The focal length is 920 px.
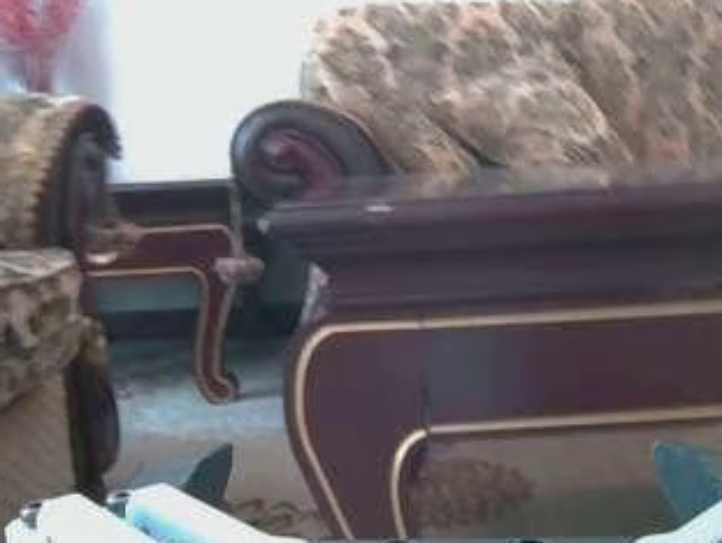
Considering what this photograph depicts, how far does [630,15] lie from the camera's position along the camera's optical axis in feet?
8.09

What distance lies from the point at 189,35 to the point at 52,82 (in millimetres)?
425

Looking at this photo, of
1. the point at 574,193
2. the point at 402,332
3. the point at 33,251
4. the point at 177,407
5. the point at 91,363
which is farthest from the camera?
the point at 177,407

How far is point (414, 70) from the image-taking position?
8.013 ft

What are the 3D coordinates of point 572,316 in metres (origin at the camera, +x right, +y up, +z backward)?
(0.176, -0.038, -0.754)

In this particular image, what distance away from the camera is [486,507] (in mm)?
1396

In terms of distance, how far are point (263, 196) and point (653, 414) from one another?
127.9 centimetres

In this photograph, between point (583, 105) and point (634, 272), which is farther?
point (583, 105)

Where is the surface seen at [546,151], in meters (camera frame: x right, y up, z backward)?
(0.446, 0.286, -2.168)

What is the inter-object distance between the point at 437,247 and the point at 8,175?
0.80 metres

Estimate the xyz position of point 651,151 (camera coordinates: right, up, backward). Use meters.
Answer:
(0.759, 0.312, -2.350)

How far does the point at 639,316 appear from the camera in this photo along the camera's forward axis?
753 millimetres

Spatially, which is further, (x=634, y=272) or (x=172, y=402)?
(x=172, y=402)

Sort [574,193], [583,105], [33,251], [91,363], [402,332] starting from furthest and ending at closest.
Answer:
1. [583,105]
2. [91,363]
3. [33,251]
4. [402,332]
5. [574,193]

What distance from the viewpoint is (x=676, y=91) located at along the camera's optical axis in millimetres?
2430

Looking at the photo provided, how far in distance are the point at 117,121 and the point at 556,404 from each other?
89.42 inches

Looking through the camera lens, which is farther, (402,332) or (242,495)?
(242,495)

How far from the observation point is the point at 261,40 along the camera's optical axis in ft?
9.12

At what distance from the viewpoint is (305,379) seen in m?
0.77

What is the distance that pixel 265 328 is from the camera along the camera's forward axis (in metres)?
2.63

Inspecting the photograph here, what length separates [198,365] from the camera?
6.816 feet

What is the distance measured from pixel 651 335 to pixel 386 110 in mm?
1355

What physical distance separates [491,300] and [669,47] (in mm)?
1945
